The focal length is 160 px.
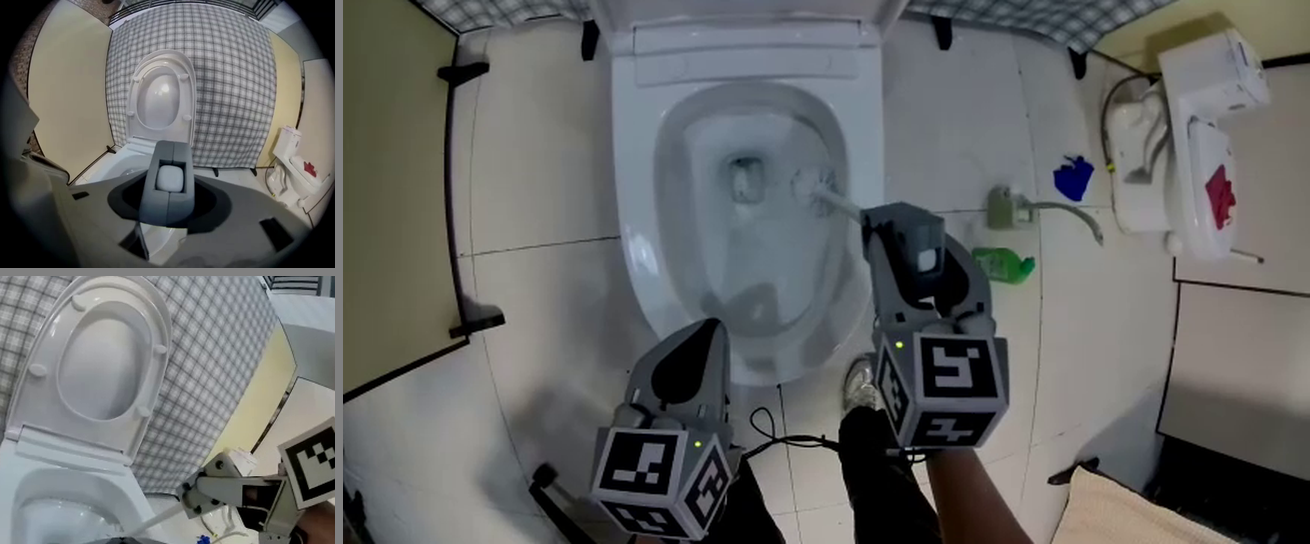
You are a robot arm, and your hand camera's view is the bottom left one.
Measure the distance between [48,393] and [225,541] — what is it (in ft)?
4.853

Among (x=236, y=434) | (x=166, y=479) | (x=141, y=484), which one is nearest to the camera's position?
(x=141, y=484)

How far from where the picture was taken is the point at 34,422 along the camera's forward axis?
302mm

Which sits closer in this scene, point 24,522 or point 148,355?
point 24,522

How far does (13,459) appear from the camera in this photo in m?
0.218

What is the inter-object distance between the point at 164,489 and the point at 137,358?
0.992 metres

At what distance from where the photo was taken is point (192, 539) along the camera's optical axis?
2.994 feet

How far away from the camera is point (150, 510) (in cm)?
33.7

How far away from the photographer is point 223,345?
38.44 inches

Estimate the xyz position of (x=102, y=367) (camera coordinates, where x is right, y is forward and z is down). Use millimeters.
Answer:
(-175, 437, -124)

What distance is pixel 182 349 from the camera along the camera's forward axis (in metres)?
0.821

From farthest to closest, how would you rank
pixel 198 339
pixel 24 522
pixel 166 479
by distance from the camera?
pixel 166 479, pixel 198 339, pixel 24 522

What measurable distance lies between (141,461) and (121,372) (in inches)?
23.64

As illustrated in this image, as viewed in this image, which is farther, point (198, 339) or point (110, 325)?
point (198, 339)

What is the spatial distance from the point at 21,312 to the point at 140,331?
44.3cm

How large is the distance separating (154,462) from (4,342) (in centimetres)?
96.6

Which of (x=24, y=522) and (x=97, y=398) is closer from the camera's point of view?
(x=24, y=522)

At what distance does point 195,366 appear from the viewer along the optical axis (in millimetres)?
899

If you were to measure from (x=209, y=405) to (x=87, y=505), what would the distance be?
90.6 centimetres

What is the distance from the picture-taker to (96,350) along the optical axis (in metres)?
0.420

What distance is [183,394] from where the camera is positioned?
3.007 feet

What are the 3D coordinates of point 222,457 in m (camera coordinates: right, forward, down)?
(0.077, 0.223, 0.061)

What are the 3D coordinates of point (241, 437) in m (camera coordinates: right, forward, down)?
(0.659, 1.457, 0.211)
